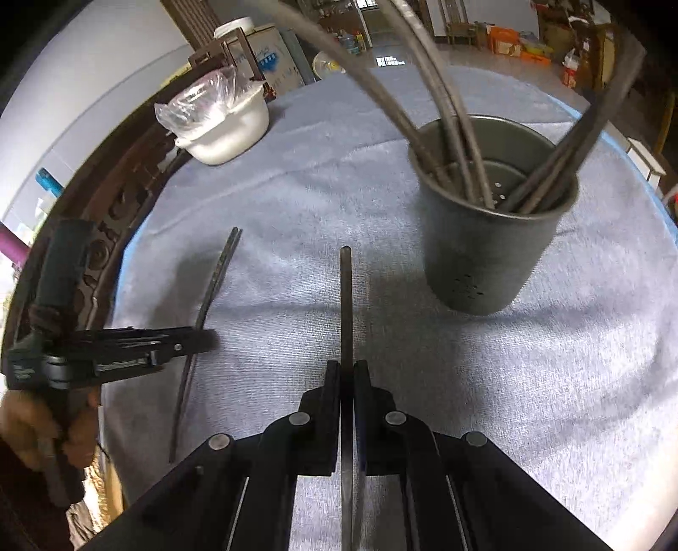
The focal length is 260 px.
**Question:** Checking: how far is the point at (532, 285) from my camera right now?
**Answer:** About 148 millimetres.

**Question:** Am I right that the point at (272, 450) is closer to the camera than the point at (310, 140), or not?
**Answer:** Yes.

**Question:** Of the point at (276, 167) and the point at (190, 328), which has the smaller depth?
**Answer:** The point at (190, 328).

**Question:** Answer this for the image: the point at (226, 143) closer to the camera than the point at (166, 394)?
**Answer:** No.

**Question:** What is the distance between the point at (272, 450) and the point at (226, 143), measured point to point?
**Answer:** About 419 millimetres.

